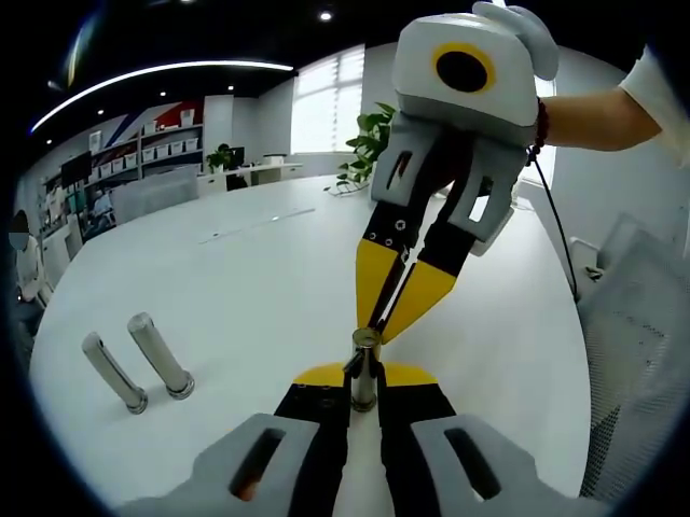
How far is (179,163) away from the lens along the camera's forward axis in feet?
10.60

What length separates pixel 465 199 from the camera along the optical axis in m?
0.11

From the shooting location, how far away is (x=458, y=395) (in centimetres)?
13.1

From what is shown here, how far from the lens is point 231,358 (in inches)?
5.85

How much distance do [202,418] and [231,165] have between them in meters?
3.56

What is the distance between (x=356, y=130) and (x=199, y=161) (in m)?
3.40

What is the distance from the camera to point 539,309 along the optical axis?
8.49 inches

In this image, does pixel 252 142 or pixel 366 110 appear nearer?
pixel 366 110

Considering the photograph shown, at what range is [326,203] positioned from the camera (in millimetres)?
617

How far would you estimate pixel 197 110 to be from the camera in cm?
309.4

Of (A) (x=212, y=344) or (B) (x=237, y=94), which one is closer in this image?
(A) (x=212, y=344)

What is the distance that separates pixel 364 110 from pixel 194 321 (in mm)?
3142

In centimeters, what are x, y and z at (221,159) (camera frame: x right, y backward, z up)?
(-193.4, -251.4, 143.8)

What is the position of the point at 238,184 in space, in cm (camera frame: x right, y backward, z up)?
(-216.4, -348.0, 139.6)

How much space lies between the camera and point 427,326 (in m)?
0.20

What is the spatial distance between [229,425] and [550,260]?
558 mm

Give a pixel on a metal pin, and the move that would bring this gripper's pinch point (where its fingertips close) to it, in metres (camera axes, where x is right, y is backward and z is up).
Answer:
(366,353), offset (-0.001, 0.021, 0.019)

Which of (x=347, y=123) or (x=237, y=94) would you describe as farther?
(x=237, y=94)
